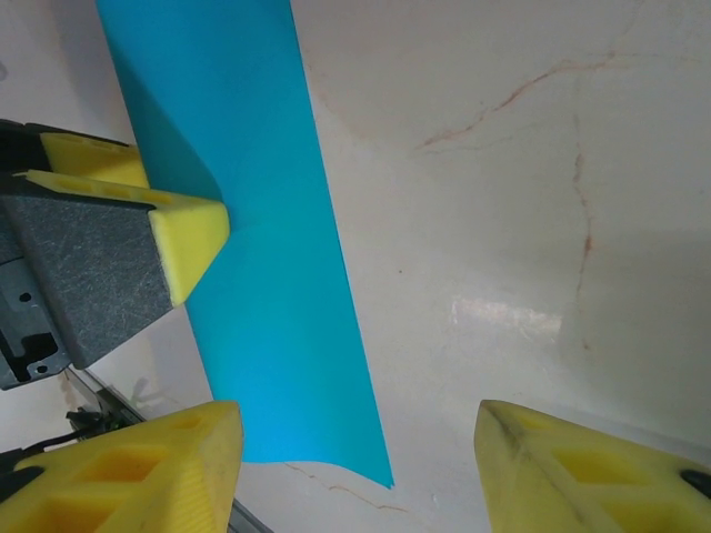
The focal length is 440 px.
> am i right that pixel (187,172) is further from camera than pixel (337,116)
Yes
> Between pixel (314,244) and pixel (30,124), how much farther out is the latter (mm)?
Roughly 34 millimetres
> Could you check if pixel (261,26) is closer to the camera than 300 millimetres?
Yes
> Does pixel (512,190) lie beyond 57 millimetres of the camera?
Yes
> Range to pixel (597,375) (mm)?
Roughly 96 millimetres
> Estimate the distance that separates pixel (597,375) and pixel (337,116). Answer in mm.
Roughly 94 millimetres
> If you stretched a string from pixel (30,124) straight to pixel (314,244), how long would it be (mm)?
Roughly 139 millimetres
